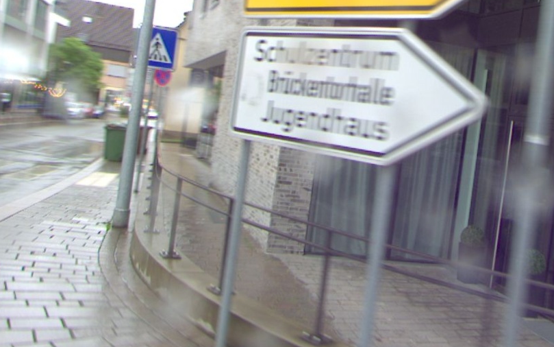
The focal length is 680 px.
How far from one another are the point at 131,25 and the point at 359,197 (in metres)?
5.72

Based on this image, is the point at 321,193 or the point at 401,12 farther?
the point at 321,193

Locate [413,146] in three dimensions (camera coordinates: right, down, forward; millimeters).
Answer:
(654, -121, 3156)

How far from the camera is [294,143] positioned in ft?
12.3

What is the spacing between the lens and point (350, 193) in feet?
35.4

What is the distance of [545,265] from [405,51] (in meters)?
5.98

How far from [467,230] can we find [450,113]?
8.56m

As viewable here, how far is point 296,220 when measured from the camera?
10317 mm

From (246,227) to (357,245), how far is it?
2161 millimetres

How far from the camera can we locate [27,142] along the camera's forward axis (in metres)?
25.6

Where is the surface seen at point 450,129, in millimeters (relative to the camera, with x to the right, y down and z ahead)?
(799, -189, 3034)

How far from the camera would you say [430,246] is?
11179 mm

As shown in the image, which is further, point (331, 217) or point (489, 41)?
point (331, 217)

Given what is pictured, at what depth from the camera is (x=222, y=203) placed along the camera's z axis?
14821 mm

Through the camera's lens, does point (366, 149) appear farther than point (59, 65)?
No

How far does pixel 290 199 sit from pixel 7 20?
3845cm

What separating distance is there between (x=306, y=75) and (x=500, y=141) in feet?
4.07

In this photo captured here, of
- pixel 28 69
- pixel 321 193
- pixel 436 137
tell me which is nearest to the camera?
pixel 436 137

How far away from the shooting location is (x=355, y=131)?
135 inches

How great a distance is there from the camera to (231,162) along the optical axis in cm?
1459

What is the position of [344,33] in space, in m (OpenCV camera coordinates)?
(0.36, -0.71, 3.51)

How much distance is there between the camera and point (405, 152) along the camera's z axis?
320cm

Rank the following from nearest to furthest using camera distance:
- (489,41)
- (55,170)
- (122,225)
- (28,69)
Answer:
(489,41), (55,170), (122,225), (28,69)
